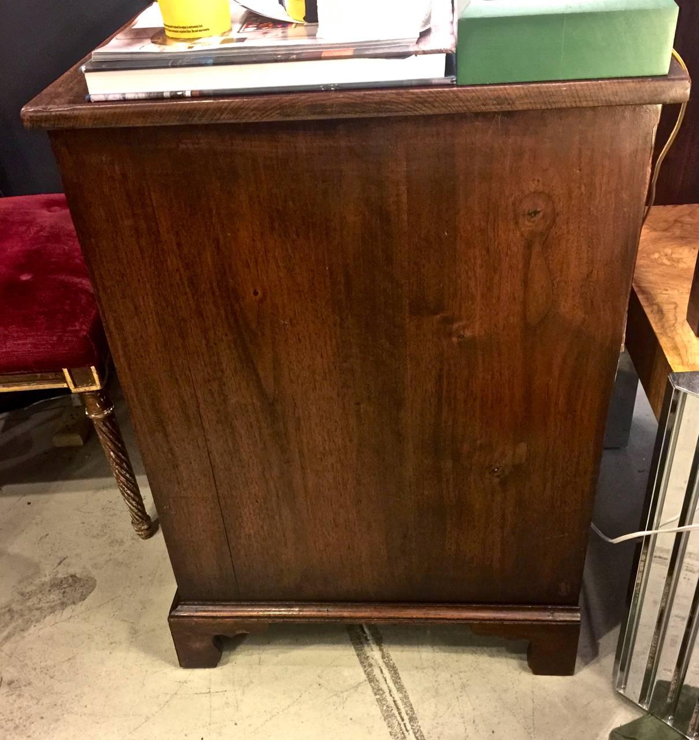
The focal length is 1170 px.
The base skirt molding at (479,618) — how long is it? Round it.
0.6 m.
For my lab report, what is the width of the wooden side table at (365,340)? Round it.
0.6 m.
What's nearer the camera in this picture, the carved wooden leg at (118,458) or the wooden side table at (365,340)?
The wooden side table.
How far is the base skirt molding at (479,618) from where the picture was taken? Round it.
1.6 m.
